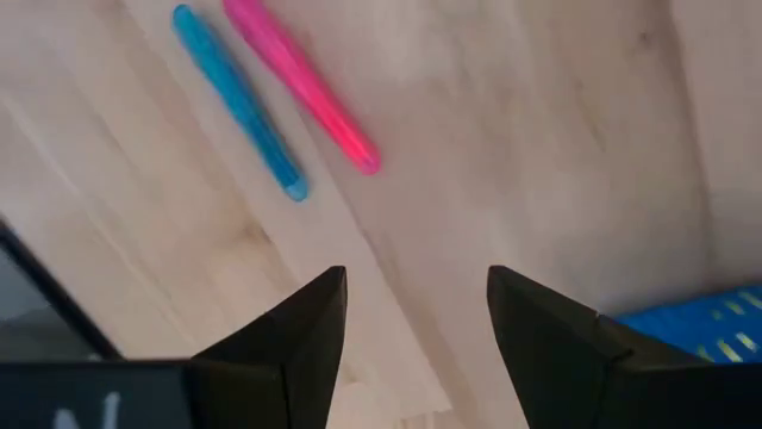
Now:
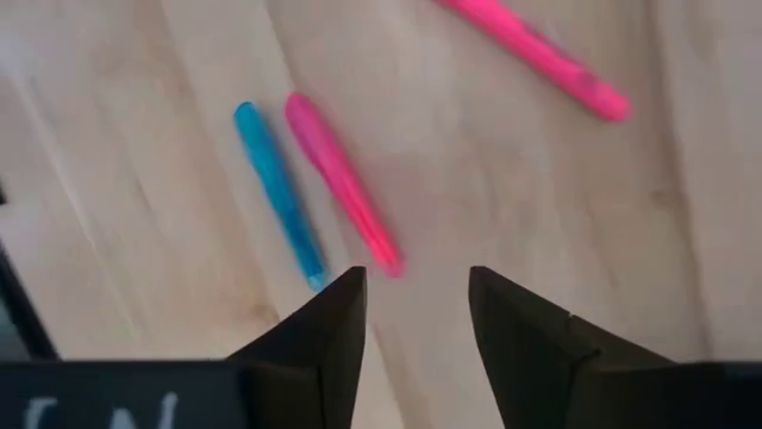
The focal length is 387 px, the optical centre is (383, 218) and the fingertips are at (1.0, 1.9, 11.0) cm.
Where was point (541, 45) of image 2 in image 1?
out of view
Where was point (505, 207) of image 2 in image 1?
[481, 82]
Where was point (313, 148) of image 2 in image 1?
[262, 44]
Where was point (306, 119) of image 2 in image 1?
[248, 15]
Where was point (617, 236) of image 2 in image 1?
[603, 93]
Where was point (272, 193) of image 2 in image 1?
[230, 102]
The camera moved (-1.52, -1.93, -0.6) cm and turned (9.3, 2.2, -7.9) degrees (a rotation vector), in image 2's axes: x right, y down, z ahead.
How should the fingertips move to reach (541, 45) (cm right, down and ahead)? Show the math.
In image 1: out of view, so can't triangulate
Depth ≈ 13.6 cm
Right of the camera = (x − centre x) × depth / focal length = (541 − 383) × 13.6 / 387 = 5.6 cm
Down from the camera = (y − centre y) × depth / focal length = (45 − 218) × 13.6 / 387 = -6.1 cm
Offset = (right, down, depth) − fingertips = (5.6, -6.1, 13.6) − (1.0, 1.9, 11.0) = (4.6, -8.0, 2.6) cm
Between the fingers? no
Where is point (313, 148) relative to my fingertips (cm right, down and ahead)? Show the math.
In image 1: (262, 44)
Lens distortion: small
Corrected for the turn = (262, 44) rotated by (-9.3, -2.2, 7.9) degrees = (273, 98)
Shift in y = 98 − 148 = -50 px
Pixels from centre = 98 − 218 = -120 px
Depth = (focal length × move down − pixels from centre × move ahead) / shift = (387 × (-1.93) − (-120) × (-0.6)) / (-50) = (-746.91 − 72) / (-50) = -818.91 / (-50) = 16.4 cm
Right of the camera = (x − centre x) × depth / focal length = (313 − 383) × 16.4 / 387 = -3.0 cm
Down from the camera = (y − centre y) × depth / focal length = (148 − 218) × 16.4 / 387 = -3.0 cm
Offset = (right, down, depth) − fingertips = (-3.0, -3.0, 16.4) − (1.0, 1.9, 11.0) = (-4.0, -4.9, 5.4) cm
Between the fingers? no
